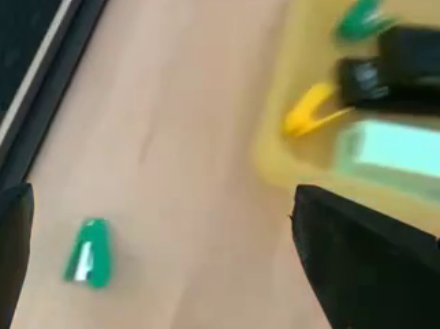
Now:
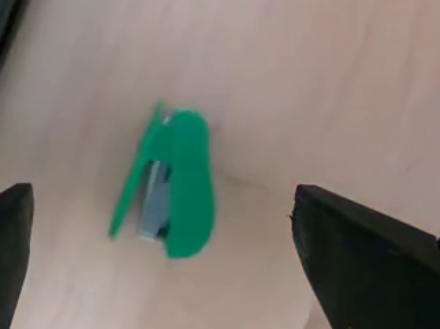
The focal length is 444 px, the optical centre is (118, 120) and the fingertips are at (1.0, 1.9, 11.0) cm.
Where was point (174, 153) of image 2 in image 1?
[93, 238]
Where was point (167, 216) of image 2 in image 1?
[91, 268]
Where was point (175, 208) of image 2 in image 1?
[94, 264]
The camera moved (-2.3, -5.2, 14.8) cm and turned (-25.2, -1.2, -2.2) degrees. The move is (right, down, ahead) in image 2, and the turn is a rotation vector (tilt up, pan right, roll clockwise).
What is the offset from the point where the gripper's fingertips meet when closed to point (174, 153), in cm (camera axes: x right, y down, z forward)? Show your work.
Match in image 1: (93, 238)
Lens distortion: small
Without the rotation = (93, 238) rotated by (25.2, 1.2, 2.2) degrees = (102, 38)
Parallax in y = 38 - 153 = -115 px
Pixels from centre = 38 - 120 = -82 px
Depth = (focal length * move down - pixels from centre * move ahead) / parallax = (444 * (-5.2) - (-82) * 14.8) / (-115) = (-2308.8 - (-1213.6)) / (-115) = -1095.2 / (-115) = 9.5 cm
Right of the camera = (x - centre x) * depth / focal length = (174 - 118) * 9.5 / 444 = 1.2 cm
Down from the camera = (y - centre y) * depth / focal length = (153 - 120) * 9.5 / 444 = 0.7 cm
From the fingertips = (right, down, depth) - fingertips = (1.2, 0.7, 9.5) - (1.0, 1.9, 11.0) = (0.2, -1.2, -1.5) cm
Between the fingers? maybe
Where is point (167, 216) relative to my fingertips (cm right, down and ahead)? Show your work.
Match in image 1: (91, 268)
Lens distortion: small
Without the rotation = (91, 268) rotated by (25.2, 1.2, 2.2) degrees = (100, 66)
Parallax in y = 66 - 216 = -150 px
Pixels from centre = 66 - 120 = -54 px
Depth = (focal length * move down - pixels from centre * move ahead) / parallax = (444 * (-5.2) - (-54) * 14.8) / (-150) = (-2308.8 - (-799.2)) / (-150) = -1509.6 / (-150) = 10.1 cm
Right of the camera = (x - centre x) * depth / focal length = (167 - 118) * 10.1 / 444 = 1.1 cm
Down from the camera = (y - centre y) * depth / focal length = (216 - 120) * 10.1 / 444 = 2.2 cm
From the fingertips = (right, down, depth) - fingertips = (1.1, 2.2, 10.1) - (1.0, 1.9, 11.0) = (0.1, 0.3, -0.9) cm
Between the fingers? yes
